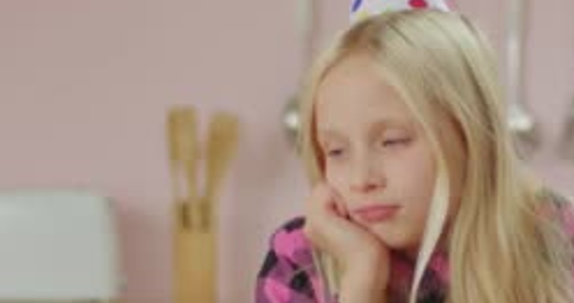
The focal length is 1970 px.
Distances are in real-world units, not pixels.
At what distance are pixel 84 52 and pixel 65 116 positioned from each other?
0.11 m

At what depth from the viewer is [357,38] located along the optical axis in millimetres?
1625

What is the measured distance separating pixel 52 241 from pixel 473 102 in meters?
1.63

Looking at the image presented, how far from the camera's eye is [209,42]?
11.1ft

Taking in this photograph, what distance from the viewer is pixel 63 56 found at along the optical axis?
340 cm

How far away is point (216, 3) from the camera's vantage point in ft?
11.1

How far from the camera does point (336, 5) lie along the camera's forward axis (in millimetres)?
3347

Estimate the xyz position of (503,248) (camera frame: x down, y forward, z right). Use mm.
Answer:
(79, 1608, 177)

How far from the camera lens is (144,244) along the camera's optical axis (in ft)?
11.0

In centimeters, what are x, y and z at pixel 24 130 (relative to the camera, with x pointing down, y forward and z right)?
(-3, 340, -45)

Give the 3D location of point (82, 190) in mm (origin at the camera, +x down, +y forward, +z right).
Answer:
(65, 3250, -333)

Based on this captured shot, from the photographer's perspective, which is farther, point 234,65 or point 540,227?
point 234,65

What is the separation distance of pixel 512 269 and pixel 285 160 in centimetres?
174

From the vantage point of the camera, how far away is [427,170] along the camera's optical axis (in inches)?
62.5

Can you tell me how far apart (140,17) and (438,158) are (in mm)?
1859

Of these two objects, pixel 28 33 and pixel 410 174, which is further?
pixel 28 33

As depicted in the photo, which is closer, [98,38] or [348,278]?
[348,278]

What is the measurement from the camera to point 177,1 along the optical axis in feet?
11.1

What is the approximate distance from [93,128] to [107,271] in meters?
0.33

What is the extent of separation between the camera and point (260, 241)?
3.34 meters

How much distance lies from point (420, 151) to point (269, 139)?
1.77 m
